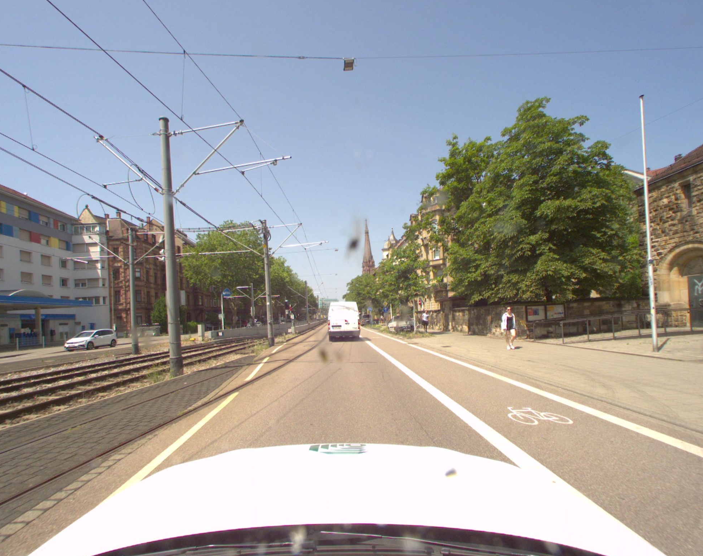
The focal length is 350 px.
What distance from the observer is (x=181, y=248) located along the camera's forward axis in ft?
240

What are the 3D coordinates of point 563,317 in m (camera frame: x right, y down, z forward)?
(10.11, 1.91, 17.24)

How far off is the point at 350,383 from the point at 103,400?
5091 millimetres

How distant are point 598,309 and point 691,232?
449 cm

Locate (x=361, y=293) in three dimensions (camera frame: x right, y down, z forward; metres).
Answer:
(1.37, 2.50, 54.37)

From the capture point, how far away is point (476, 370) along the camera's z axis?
9.76 m

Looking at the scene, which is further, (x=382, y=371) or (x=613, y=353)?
(x=613, y=353)

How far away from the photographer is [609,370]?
8.45m

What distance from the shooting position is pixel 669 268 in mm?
16946

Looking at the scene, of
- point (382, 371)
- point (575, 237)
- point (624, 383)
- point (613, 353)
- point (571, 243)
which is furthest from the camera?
point (571, 243)

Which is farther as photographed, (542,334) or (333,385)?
(542,334)

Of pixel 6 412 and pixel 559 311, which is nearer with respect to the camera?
pixel 6 412

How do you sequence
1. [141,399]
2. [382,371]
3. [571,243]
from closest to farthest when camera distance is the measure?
[141,399]
[382,371]
[571,243]

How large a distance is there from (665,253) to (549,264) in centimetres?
626

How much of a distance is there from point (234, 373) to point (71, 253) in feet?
195

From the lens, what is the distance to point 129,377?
10.9 meters

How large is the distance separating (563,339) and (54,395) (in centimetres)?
1846

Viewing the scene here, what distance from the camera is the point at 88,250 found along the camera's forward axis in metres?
53.1

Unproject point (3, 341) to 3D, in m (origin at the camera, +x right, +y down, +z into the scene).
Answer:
(-42.68, 7.66, 39.83)

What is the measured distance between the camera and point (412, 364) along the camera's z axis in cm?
1068

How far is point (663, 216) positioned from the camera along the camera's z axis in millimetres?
17148

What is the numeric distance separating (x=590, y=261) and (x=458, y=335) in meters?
9.67

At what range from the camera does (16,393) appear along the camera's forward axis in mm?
8844
